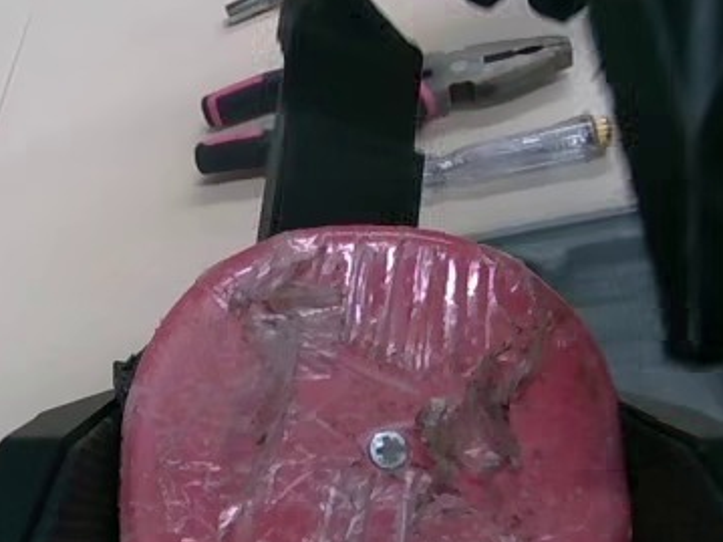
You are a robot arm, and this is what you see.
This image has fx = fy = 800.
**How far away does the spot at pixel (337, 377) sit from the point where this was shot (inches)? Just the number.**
3.4

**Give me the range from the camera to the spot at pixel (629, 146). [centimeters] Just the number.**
7.2

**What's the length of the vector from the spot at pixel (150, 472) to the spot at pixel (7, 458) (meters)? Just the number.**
0.015

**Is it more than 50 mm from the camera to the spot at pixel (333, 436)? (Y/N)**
Y

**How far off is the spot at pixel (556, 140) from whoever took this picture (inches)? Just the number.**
11.5

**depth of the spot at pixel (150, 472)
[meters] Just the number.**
0.081

